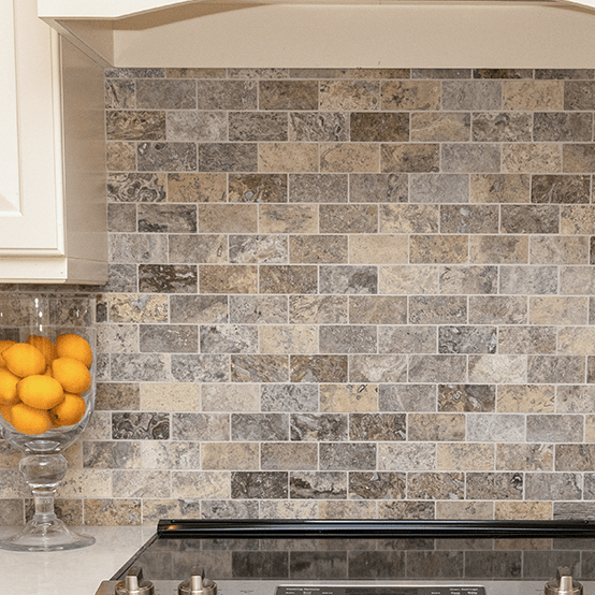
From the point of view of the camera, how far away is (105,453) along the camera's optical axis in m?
1.84

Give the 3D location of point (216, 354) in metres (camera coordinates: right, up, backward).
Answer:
(-0.16, -0.11, -1.81)

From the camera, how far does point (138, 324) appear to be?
1826mm

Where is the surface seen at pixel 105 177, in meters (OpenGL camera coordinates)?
(-0.37, 0.23, -1.81)

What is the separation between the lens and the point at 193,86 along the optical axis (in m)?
1.79

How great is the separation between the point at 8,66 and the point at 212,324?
60 centimetres

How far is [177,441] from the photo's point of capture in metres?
1.83

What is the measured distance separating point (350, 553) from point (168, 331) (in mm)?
564

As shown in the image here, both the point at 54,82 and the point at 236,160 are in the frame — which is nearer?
the point at 54,82

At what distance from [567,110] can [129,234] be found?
0.90 m

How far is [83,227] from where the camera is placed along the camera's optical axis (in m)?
1.65

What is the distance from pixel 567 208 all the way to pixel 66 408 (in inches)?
40.1

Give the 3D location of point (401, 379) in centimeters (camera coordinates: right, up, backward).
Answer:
(21, -16, -178)

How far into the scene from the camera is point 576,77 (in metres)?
1.72

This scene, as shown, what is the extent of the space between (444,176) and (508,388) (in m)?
0.44

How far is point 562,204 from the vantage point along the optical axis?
5.70 ft

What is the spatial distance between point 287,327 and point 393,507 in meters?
0.42

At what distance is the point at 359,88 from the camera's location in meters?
1.76

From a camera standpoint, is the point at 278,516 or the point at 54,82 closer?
the point at 54,82

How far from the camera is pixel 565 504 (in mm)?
1761
